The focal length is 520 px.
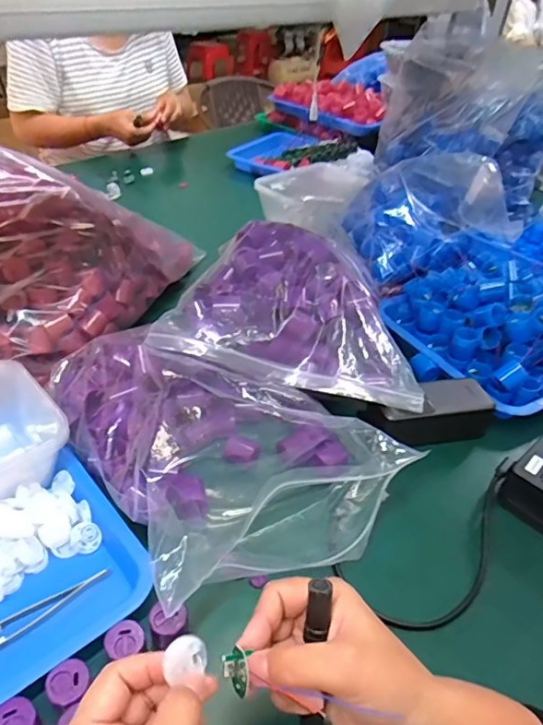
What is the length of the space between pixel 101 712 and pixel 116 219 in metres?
0.615

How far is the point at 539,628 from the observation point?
0.434 m

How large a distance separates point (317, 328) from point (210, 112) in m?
2.049

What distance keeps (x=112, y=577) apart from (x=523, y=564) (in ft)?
1.212

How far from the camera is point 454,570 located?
0.474m

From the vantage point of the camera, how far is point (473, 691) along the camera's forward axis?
0.294m

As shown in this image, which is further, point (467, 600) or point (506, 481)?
point (506, 481)

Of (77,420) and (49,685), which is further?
(77,420)

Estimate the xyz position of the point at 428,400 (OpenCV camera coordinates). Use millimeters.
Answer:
(173, 43, 576)

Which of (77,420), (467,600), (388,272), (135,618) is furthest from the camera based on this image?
(388,272)

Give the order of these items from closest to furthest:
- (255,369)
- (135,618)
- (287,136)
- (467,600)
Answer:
(135,618), (467,600), (255,369), (287,136)

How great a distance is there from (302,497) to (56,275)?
0.366m

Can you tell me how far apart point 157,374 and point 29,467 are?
151 millimetres

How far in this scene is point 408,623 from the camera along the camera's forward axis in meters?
0.423

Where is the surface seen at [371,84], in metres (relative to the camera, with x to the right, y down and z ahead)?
(0.281, -0.779, 1.497)

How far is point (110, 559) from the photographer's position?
1.431 ft

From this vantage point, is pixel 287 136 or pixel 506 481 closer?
pixel 506 481

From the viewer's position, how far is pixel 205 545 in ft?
1.460

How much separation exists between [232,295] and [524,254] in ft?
1.693

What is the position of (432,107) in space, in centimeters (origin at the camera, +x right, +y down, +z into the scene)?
(29.4, -46.5, 97.6)

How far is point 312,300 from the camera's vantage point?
58.4cm

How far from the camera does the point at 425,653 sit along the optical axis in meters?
0.407

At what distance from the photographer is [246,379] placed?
540 millimetres
